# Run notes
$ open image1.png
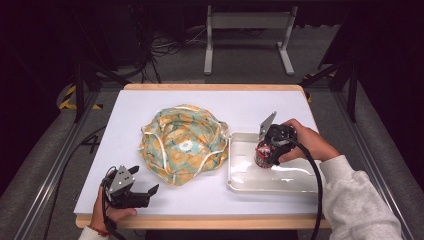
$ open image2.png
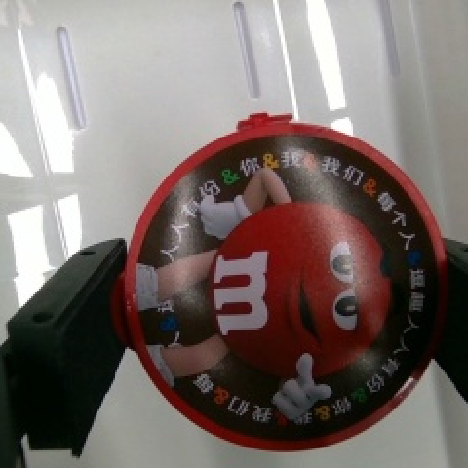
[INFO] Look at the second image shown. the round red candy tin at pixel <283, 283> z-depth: 0.077 meters
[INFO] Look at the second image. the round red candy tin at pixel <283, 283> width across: 0.060 meters
